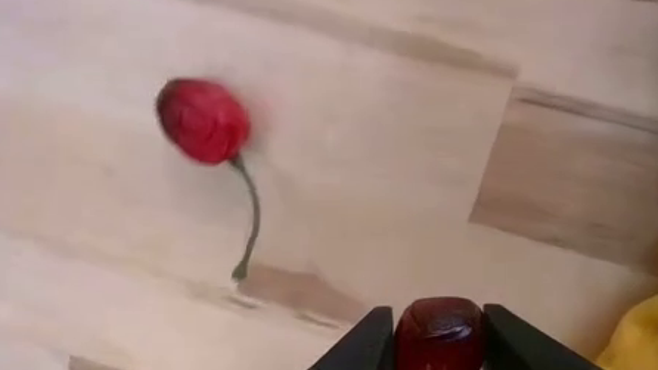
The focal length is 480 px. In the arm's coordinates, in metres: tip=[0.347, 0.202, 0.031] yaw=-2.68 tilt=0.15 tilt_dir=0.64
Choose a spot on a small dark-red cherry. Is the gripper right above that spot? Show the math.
Small dark-red cherry: pixel (435, 345)
Going straight down, the gripper lands at: (440, 327)
Offset right in the picture ~ 0.000 m
Offset up in the picture ~ 0.004 m
Picture right, in the arm's axes = (cos(yaw), sin(yaw)) = (cos(-2.68), sin(-2.68)) = (-0.895, -0.445)
Picture up, in the arm's axes = (-sin(yaw), cos(yaw)) = (0.445, -0.895)
Move = offset right * picture right + offset up * picture up = 0.000 * (-0.895, -0.445) + 0.004 * (0.445, -0.895) = (0.002, -0.004) m
New position = tip + move = (0.347, 0.202) + (0.002, -0.004) = (0.349, 0.198) m
Distance to move = sqrt(0.002**2 + (-0.004)**2) = 0.004 m
Lined up (within 0.02 m)? 0.004 < 0.02, so yes
